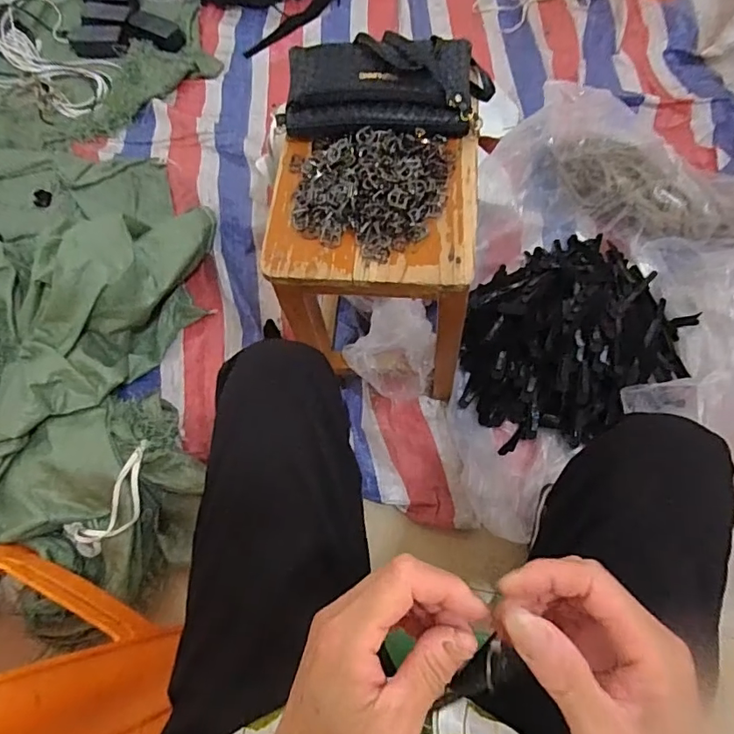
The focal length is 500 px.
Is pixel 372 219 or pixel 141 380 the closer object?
pixel 372 219

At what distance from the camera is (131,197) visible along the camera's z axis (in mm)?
1051

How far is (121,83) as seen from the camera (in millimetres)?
1201

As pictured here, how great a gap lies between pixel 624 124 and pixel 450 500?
2.356 feet

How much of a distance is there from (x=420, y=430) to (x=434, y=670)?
1.998ft

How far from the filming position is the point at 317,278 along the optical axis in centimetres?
51.8

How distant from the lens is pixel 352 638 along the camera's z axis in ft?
0.718

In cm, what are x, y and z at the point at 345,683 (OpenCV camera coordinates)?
(-0.9, 13.7, 21.5)

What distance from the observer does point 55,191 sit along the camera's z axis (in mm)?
1094

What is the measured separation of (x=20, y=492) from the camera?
73.7 cm

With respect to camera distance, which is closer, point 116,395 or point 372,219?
point 372,219

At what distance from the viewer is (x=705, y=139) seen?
3.395 ft

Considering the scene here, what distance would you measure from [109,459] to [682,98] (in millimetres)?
1313

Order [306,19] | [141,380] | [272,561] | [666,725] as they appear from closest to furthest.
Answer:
[666,725] → [272,561] → [141,380] → [306,19]

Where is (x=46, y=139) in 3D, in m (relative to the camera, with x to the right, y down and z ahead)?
(-0.704, -0.500, 1.109)

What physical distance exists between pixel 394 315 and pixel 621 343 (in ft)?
1.182

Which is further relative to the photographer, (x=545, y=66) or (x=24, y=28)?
(x=24, y=28)

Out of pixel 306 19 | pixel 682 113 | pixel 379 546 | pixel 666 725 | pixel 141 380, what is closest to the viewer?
pixel 666 725

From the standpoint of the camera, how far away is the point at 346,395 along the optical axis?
0.830 m

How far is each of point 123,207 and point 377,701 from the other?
1085mm

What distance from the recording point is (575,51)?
1.136 metres

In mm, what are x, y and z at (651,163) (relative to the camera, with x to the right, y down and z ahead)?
(496, -355, 867)

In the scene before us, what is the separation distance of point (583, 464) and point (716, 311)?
533 mm
